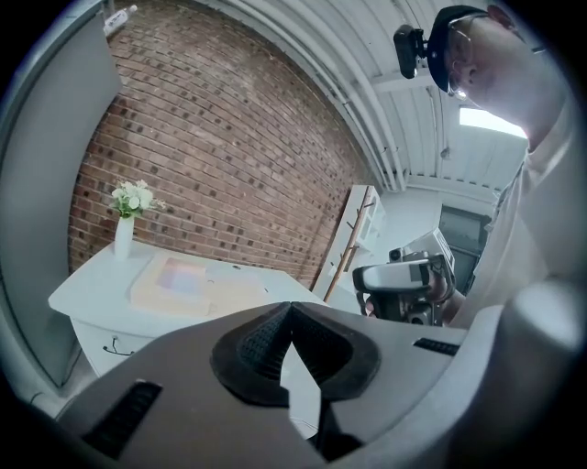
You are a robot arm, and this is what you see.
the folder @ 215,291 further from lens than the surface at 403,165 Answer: No
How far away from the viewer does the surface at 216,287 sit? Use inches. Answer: Its depth is about 22.1 inches.
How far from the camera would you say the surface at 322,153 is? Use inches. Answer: Roughly 48.5 inches.
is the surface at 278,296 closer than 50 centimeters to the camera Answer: No
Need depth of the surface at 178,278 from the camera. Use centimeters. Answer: About 47.6 centimeters from the camera.
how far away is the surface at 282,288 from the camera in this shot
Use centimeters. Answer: Around 84.2 centimeters.
